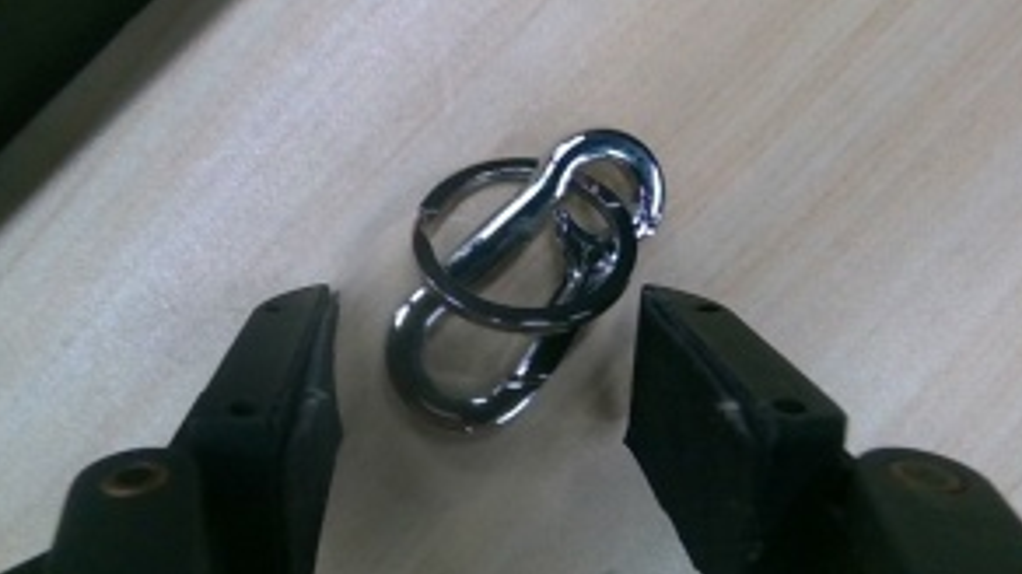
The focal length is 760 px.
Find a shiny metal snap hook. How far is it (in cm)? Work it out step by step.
Pixel: (596, 253)
Edges: (399, 389), (619, 135)
Apparent span = √((619 - 399)² + (389 - 135)²) = 336 px
True span ≈ 5.0 cm
Depth = focal length · true span / apparent span = 760 · 5.0 / 336 = 11.3 cm
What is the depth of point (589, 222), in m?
0.114
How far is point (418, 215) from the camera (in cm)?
11.3
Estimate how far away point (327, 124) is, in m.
0.112
